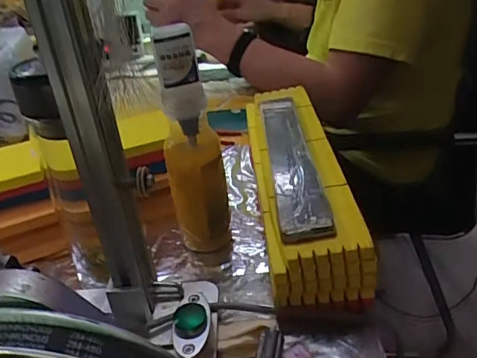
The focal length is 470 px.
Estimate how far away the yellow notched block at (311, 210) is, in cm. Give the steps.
Opposite edges: (295, 88), (329, 303)
True size ≈ 23.6 cm
Size in the image = √((329 − 295)² + (303 − 88)²) = 218 px
Distance = focal length × true size ÷ size in the image = 470 × 23.6 ÷ 218 = 50.9 cm
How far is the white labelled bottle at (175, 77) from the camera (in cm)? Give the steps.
Opposite edges: (168, 25), (192, 146)
True size ≈ 10.6 cm
Size in the image = √((192 − 168)² + (146 − 25)²) = 123 px
Distance = focal length × true size ÷ size in the image = 470 × 10.6 ÷ 123 = 40.5 cm
